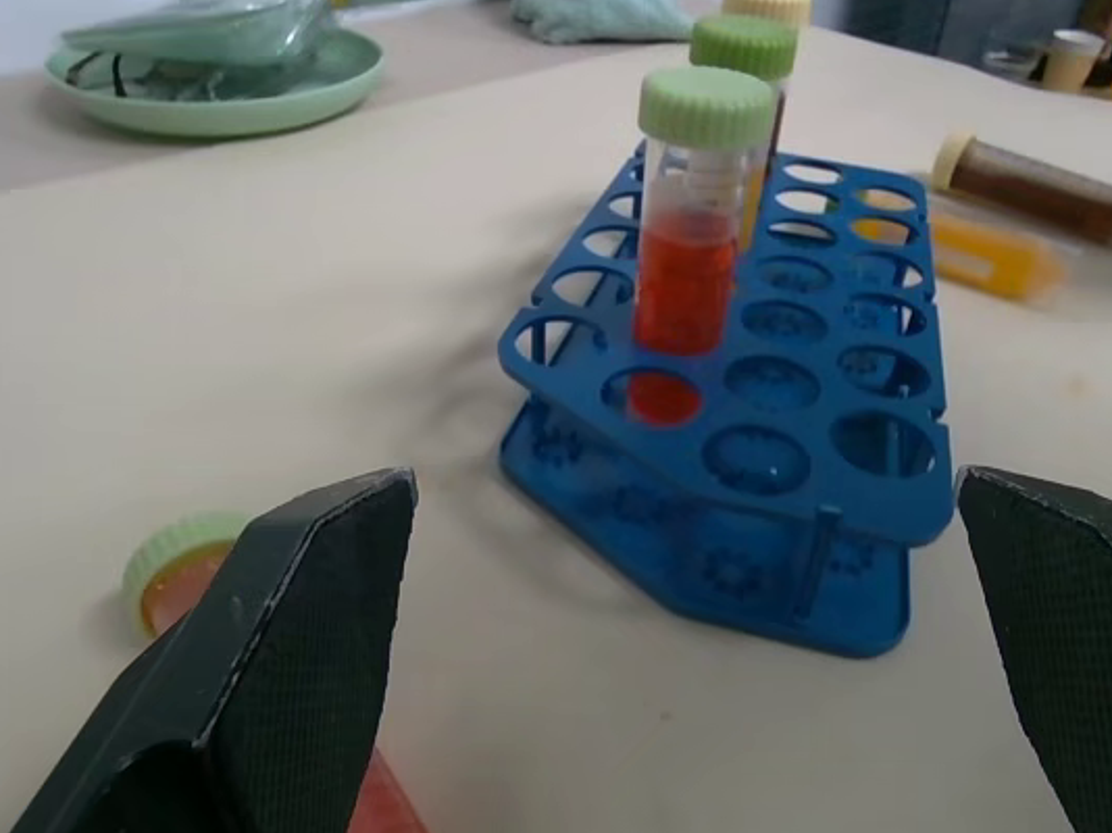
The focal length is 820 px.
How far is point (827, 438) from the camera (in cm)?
21.8
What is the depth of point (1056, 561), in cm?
8.0
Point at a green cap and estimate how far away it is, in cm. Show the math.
Position in the image: (690, 109)
Endpoints: (640, 108), (773, 108)
Size in the image = 773 - 640 = 133 px
Actual size ≈ 3.4 cm
Distance = focal length * actual size / size in the image = 820 * 3.4 / 133 = 21.0 cm
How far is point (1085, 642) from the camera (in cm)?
7.4
